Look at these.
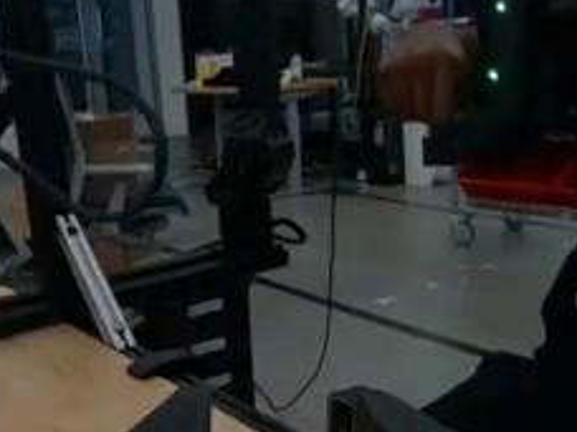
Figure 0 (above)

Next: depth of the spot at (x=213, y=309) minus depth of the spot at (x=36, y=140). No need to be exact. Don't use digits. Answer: Fifteen centimetres
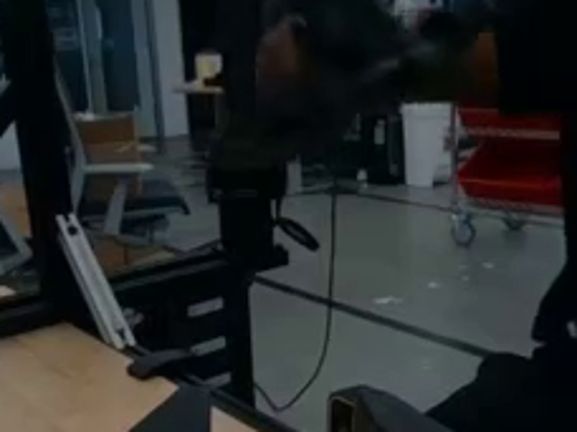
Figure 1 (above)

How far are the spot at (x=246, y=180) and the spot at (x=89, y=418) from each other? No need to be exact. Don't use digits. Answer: Forty-one centimetres
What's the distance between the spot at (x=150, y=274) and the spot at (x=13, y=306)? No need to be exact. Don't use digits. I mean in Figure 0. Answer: Fifteen centimetres
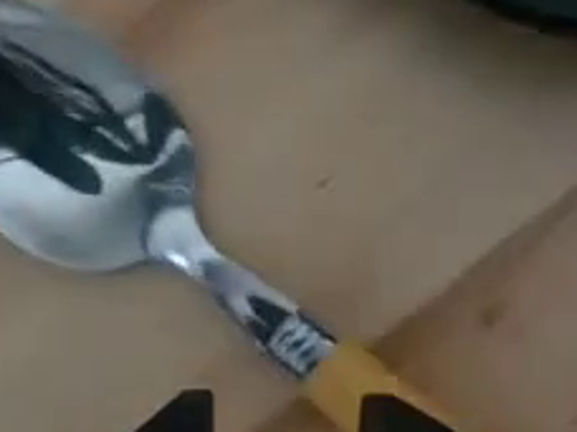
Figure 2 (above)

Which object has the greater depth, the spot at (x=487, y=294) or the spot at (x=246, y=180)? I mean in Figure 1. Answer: The spot at (x=487, y=294)
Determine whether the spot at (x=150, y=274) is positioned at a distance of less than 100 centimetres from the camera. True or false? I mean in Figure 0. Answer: True
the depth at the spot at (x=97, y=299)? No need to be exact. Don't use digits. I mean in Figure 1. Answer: Seventy-four centimetres
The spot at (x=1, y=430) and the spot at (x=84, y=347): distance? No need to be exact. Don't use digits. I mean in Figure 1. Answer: Seventeen centimetres
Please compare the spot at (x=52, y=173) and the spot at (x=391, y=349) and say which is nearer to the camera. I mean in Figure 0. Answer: The spot at (x=52, y=173)
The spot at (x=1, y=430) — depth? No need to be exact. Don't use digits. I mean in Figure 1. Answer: Fifty-six centimetres
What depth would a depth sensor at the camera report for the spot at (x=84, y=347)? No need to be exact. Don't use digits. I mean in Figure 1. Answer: Seventy-three centimetres
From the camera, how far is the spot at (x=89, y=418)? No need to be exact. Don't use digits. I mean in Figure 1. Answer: Fifty-eight centimetres
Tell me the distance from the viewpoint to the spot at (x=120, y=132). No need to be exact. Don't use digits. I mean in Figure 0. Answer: Two hundred eighty-two centimetres
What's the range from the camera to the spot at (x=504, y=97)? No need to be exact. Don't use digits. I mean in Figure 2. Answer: Sixteen centimetres
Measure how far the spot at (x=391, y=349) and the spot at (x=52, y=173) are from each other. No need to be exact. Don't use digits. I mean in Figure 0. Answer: Two hundred twenty-nine centimetres
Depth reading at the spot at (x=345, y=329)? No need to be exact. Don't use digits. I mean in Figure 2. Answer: Sixteen centimetres
